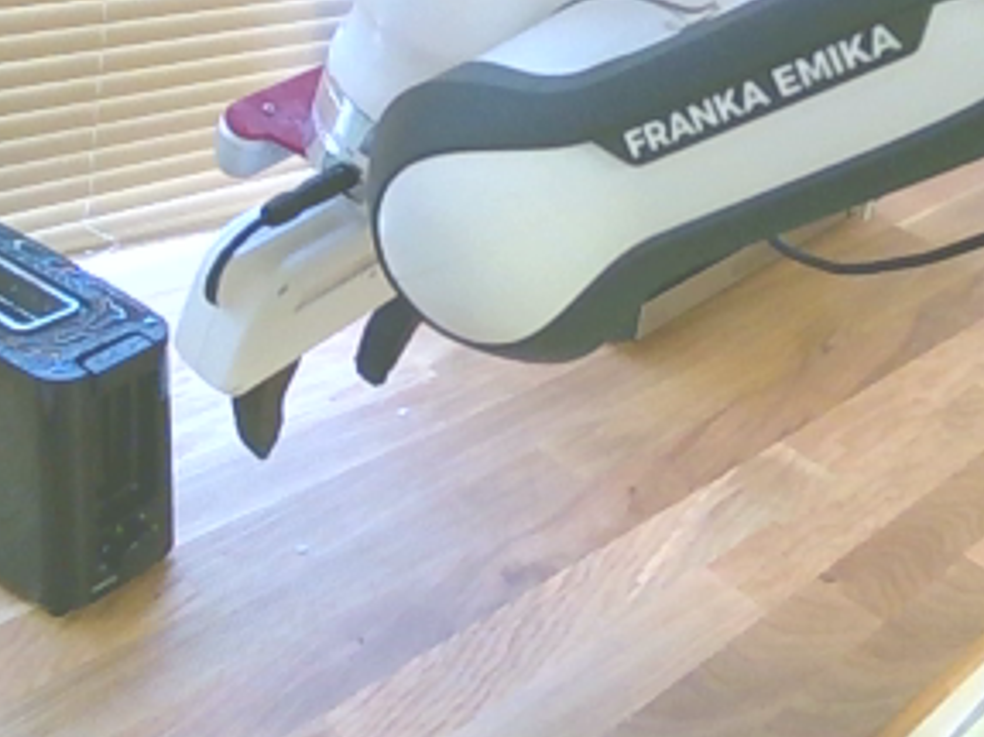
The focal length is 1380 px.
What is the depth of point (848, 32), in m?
0.346
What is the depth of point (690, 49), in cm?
37.0
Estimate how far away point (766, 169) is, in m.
0.370
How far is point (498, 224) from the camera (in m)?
0.401
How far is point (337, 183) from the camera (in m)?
0.543
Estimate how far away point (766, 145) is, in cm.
36.7
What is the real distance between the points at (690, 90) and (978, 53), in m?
0.076
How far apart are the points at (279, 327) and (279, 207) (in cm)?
5.8
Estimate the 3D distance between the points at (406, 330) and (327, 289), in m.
0.135
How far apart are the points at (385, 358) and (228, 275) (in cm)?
20.2
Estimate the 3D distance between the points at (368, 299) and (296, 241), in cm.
8.1
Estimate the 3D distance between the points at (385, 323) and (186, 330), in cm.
16.2
